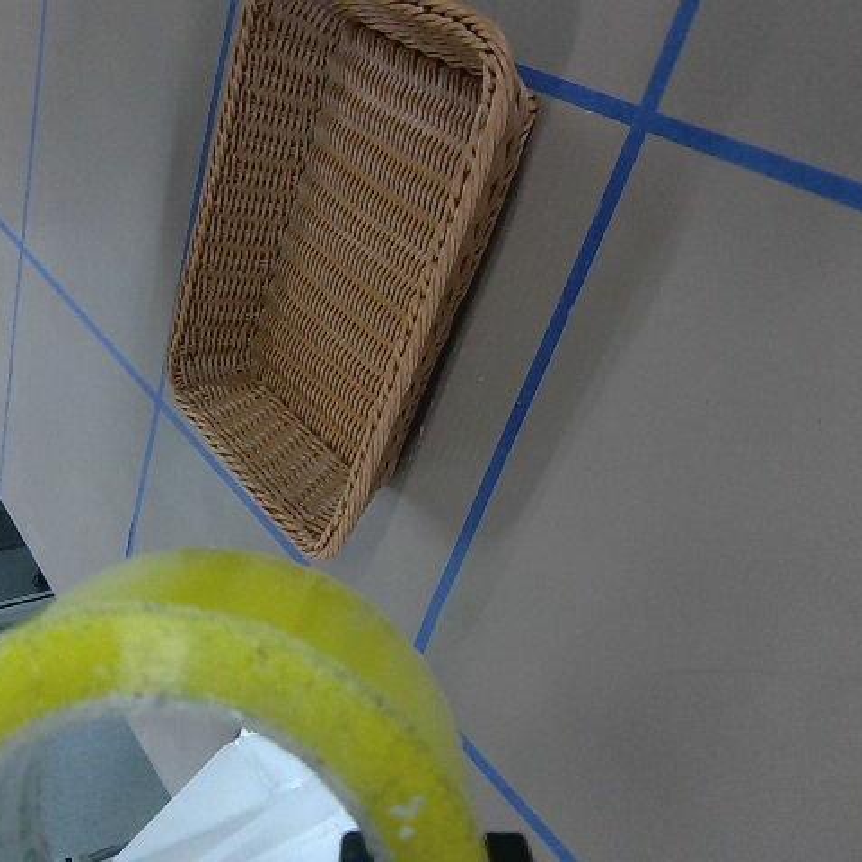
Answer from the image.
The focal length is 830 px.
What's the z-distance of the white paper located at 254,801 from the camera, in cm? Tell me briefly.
Looks like 69.3 centimetres.

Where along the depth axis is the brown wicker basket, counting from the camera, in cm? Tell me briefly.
Its depth is about 55.8 centimetres.

